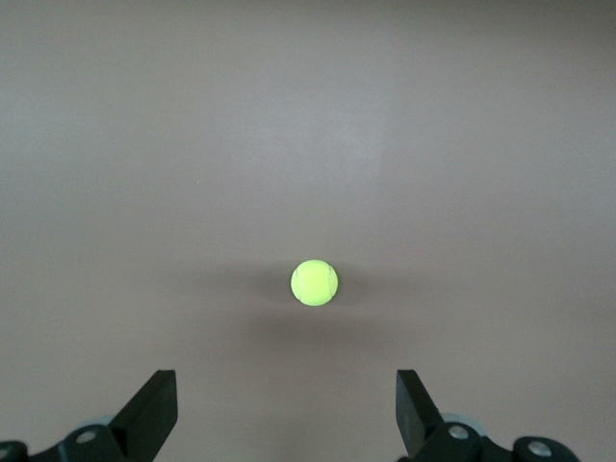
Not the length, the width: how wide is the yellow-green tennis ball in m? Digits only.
0.064
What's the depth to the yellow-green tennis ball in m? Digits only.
0.509
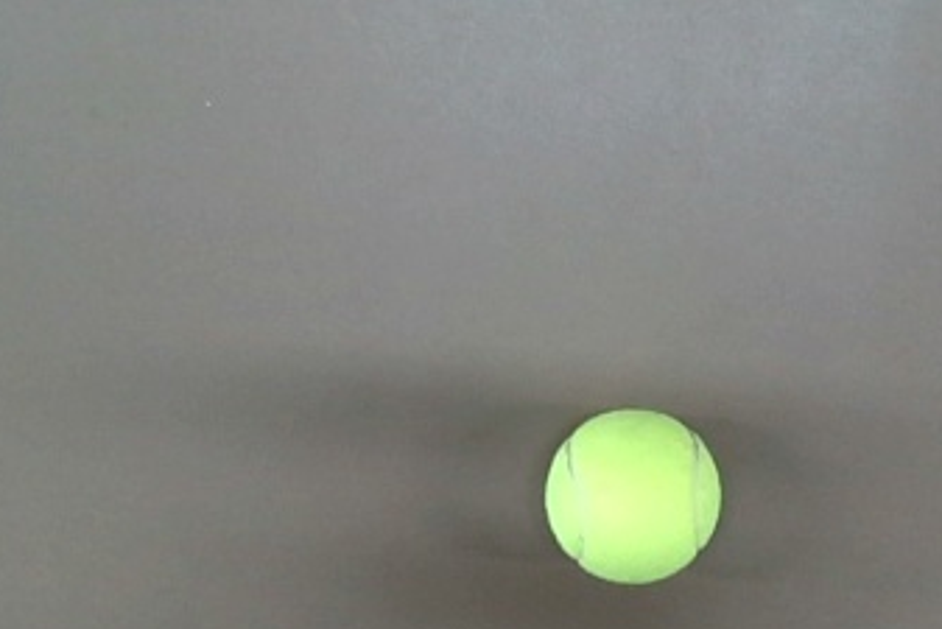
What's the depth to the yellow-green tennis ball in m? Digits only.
0.390
